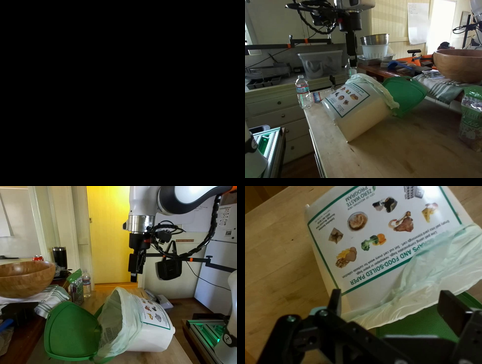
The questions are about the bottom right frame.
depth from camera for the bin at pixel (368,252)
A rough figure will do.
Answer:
I'd say 25 centimeters.
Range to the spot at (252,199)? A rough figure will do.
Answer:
Maybe 122 centimeters.
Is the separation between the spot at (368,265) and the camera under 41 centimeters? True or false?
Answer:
True.
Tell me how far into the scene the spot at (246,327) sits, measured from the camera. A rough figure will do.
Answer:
It's about 50 centimeters away.
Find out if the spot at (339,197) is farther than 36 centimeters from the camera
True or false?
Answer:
False.
